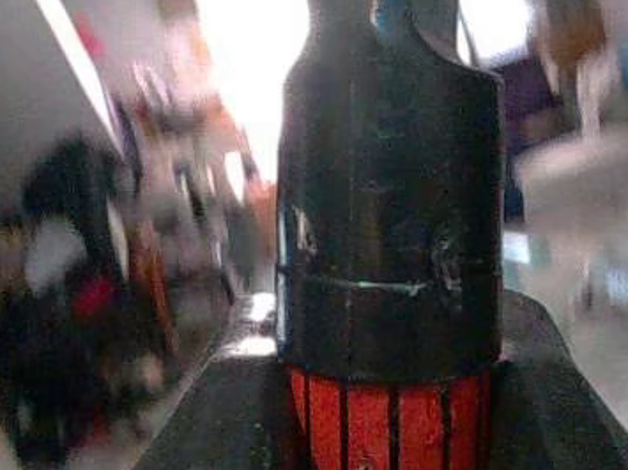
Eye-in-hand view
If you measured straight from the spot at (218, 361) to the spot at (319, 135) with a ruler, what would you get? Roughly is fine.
about 1in
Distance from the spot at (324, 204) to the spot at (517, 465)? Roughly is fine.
about 1in
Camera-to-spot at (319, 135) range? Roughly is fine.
about 3in
